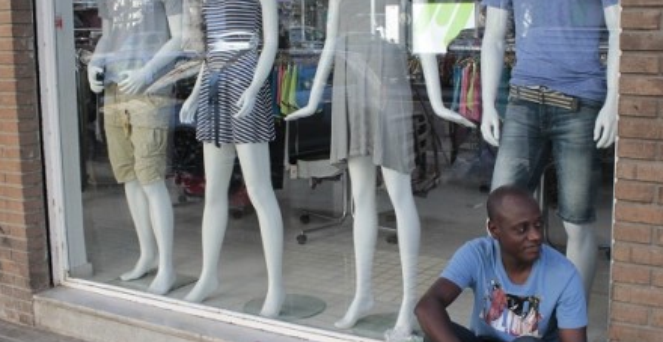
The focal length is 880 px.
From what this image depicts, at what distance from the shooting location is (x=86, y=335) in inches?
192

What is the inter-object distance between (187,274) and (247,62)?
134 centimetres

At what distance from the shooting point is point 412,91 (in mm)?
4247

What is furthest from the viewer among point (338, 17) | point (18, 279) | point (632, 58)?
point (18, 279)

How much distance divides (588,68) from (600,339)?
1.12 meters

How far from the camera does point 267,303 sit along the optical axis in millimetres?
4710

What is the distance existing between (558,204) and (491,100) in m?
0.56

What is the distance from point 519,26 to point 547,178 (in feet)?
2.22

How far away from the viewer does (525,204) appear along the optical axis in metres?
2.77

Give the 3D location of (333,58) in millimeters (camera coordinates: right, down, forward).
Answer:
(12, -560, 4354)

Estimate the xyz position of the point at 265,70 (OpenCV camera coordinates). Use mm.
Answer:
(-338, -522, 4560)

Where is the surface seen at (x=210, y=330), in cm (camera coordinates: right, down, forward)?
(-60, 80, 446)

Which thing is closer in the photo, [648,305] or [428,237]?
[648,305]

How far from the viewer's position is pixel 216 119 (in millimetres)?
4693

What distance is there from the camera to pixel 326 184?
5.68 m

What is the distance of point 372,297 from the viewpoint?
4.47m

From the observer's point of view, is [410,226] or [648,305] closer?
[648,305]

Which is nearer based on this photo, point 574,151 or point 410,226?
point 574,151

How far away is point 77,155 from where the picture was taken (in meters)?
5.21

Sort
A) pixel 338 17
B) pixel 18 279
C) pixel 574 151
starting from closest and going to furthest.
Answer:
pixel 574 151 < pixel 338 17 < pixel 18 279

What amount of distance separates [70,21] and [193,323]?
189 centimetres

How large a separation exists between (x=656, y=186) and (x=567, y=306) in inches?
22.8

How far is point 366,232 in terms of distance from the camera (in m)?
4.44
